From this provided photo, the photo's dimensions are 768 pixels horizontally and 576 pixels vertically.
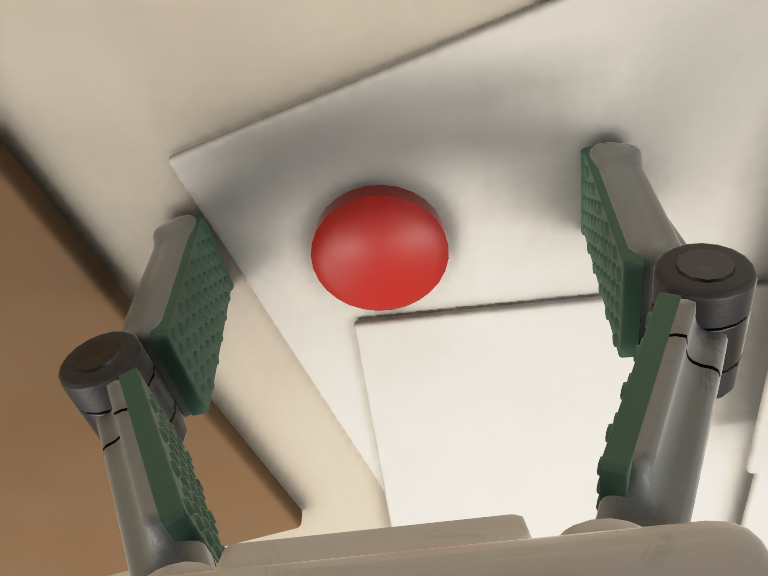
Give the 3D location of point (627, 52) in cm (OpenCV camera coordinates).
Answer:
(5.4, -5.2, 13.7)

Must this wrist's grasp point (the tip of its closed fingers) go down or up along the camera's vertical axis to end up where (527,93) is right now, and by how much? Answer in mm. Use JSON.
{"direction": "up", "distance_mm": 31}

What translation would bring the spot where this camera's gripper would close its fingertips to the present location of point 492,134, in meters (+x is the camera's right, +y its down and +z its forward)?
(0.023, -0.023, -0.010)

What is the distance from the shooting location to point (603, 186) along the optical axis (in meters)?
0.13

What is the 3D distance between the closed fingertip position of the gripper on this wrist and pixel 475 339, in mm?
45

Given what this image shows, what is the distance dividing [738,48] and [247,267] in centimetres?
13.0

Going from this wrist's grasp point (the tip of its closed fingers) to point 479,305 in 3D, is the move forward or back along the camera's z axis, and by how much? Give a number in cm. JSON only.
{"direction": "forward", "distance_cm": 2.1}

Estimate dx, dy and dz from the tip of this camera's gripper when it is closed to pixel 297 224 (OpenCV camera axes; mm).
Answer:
(-25, -3, 4)

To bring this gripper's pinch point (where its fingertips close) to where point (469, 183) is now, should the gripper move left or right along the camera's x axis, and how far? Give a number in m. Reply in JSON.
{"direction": "right", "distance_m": 0.019}

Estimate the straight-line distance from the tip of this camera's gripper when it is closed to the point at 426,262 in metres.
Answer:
0.01

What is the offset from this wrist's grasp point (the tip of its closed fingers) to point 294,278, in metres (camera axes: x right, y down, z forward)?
(-0.028, 0.011, 0.014)

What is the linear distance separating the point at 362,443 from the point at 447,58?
132 millimetres

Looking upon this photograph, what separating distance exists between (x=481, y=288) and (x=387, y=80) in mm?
65

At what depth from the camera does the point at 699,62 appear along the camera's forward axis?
13.9 cm

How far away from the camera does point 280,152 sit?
0.15 meters

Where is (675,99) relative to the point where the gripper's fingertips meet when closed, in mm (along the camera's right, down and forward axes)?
(65, -30, -14)

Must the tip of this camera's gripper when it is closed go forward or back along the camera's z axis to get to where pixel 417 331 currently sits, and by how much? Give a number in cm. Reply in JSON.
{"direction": "forward", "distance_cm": 2.3}

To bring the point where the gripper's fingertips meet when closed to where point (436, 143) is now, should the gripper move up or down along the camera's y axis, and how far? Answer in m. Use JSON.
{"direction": "up", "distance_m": 0.021}

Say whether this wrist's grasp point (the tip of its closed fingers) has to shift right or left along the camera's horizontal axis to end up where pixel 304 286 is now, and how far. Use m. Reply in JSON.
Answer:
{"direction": "left", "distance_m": 0.025}

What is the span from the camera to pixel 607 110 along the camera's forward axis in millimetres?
145
